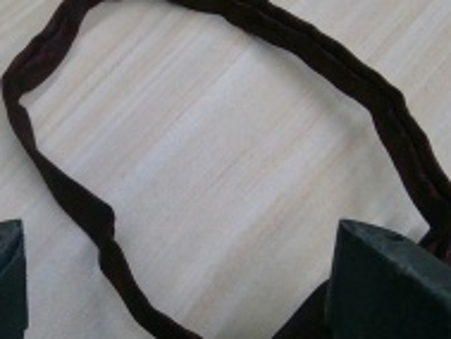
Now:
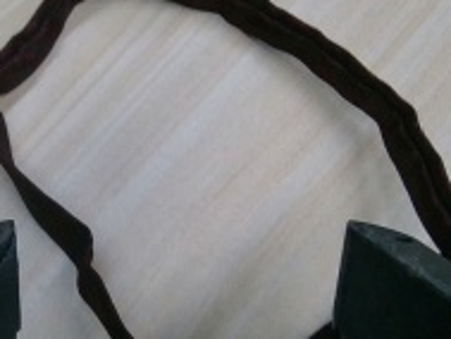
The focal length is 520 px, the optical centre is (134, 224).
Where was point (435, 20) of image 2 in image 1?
[425, 19]
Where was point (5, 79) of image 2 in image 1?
[28, 77]
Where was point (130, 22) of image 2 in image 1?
[138, 23]
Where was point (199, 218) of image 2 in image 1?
[202, 198]
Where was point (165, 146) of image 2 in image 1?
[171, 133]
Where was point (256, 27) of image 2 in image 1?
[256, 26]
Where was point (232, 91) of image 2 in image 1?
[234, 84]
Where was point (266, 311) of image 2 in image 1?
[265, 283]
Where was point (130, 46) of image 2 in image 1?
[138, 44]
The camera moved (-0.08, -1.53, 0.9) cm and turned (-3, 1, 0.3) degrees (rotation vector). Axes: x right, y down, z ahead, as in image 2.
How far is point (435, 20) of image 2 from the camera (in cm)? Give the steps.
Same point in image 1: (425, 19)
Lens distortion: small
Without the rotation = (425, 19) rotated by (3, -1, -0.3) degrees = (418, -13)
Disparity in y = -13 - 20 = -33 px
Pixels from centre = -13 - 224 = -237 px
Depth = (focal length · move down - pixels from centre · move ahead) / disparity = (520 · (-1.53) - (-237) · 0.9) / (-33) = (-795.6 - (-213.3)) / (-33) = -582.3 / (-33) = 17.6 cm
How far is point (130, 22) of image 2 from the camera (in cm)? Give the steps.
Same point in image 1: (138, 23)
Lens distortion: small
Without the rotation = (138, 23) rotated by (3, -1, -0.3) degrees = (128, -9)
Disparity in y = -9 - 22 = -31 px
Pixels from centre = -9 - 224 = -233 px
Depth = (focal length · move down - pixels from centre · move ahead) / disparity = (520 · (-1.53) - (-233) · 0.9) / (-31) = (-795.6 - (-209.7)) / (-31) = -585.9 / (-31) = 18.9 cm
